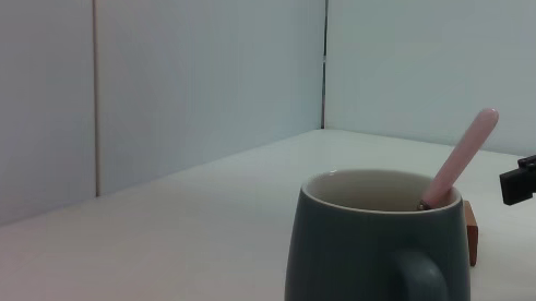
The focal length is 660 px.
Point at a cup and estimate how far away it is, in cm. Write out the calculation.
Pixel: (380, 288)
Edges: (288, 263), (468, 263)
Size in pixels = 468 − 288 = 180 px
Real size ≈ 8.6 cm
Distance = focal length × real size / size in pixels = 660 × 8.6 / 180 = 31.5 cm
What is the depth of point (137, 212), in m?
0.565
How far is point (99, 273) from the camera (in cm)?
44.1
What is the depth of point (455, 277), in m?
0.305
